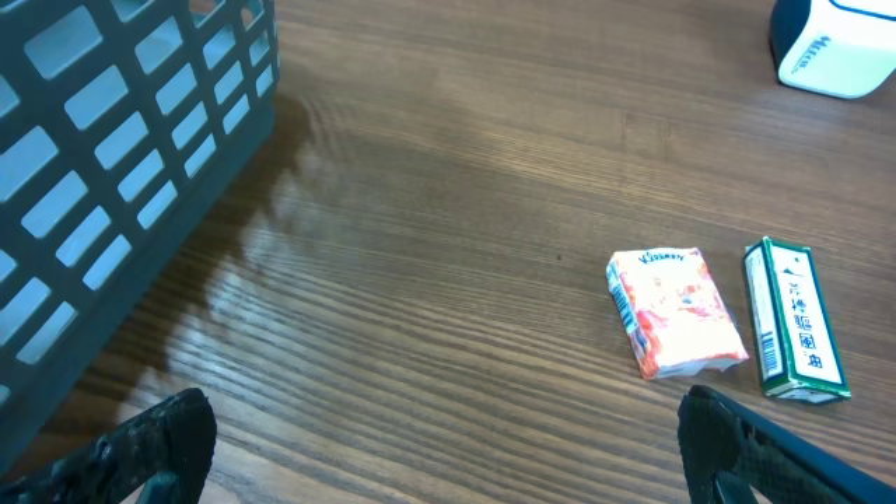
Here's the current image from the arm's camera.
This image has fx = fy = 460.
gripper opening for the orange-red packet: 53mm
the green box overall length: 98mm
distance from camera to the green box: 238mm
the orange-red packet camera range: 244mm
